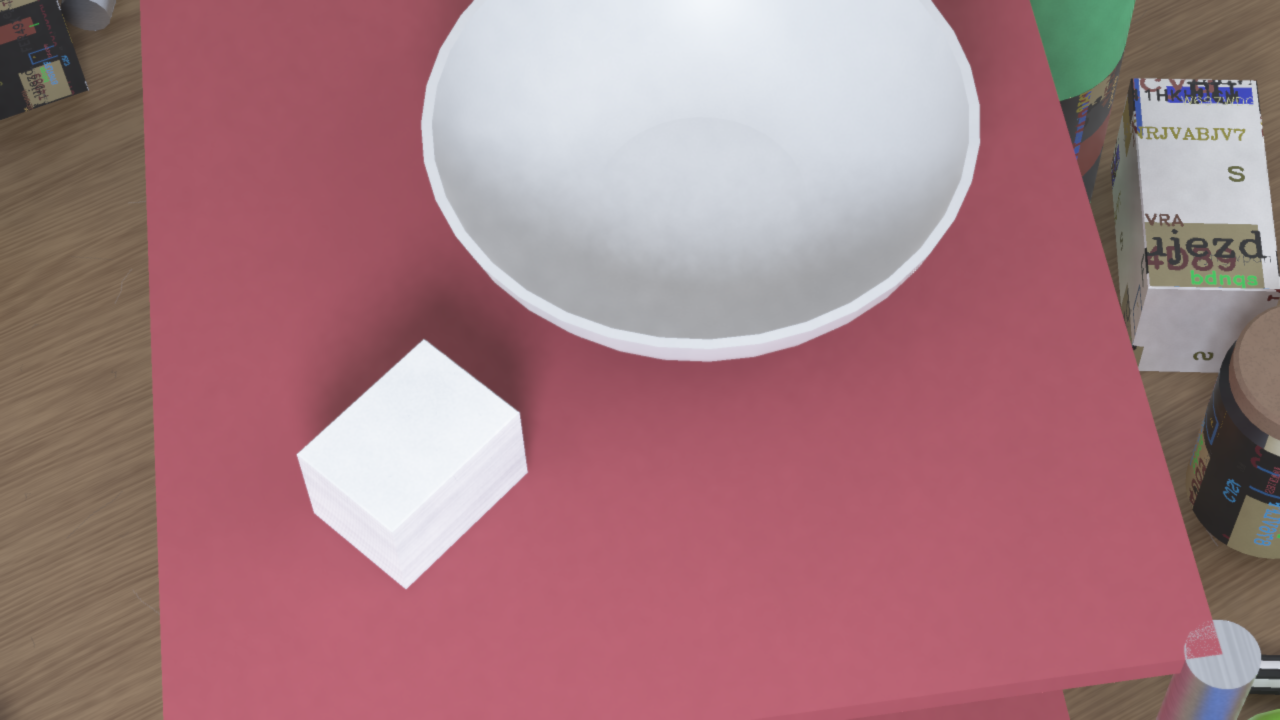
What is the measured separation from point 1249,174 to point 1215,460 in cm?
15.1

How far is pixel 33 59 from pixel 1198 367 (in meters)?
0.61

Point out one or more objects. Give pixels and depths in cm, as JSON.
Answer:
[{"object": "bowl", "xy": [700, 162], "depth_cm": 72.4}, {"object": "block", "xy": [414, 462], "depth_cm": 63.7}]

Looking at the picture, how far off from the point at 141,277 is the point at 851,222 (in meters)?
0.59

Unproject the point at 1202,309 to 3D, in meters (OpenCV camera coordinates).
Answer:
(0.262, -0.024, 1.112)

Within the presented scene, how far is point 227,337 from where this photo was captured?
0.70 meters

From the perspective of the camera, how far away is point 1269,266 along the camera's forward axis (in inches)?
43.44

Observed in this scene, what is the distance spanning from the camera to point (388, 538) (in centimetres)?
63.2

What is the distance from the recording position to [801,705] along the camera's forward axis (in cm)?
63.3

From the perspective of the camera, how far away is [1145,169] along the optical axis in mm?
1135

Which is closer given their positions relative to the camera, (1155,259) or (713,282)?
(713,282)

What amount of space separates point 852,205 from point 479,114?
0.375 ft

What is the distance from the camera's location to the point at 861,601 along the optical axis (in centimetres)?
64.9

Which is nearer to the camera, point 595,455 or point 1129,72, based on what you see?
point 595,455

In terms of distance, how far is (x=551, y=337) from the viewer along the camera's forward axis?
2.287 ft

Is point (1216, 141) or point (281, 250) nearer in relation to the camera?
point (281, 250)

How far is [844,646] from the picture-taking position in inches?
25.26

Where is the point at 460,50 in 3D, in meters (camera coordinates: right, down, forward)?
(-0.053, -0.091, 0.701)
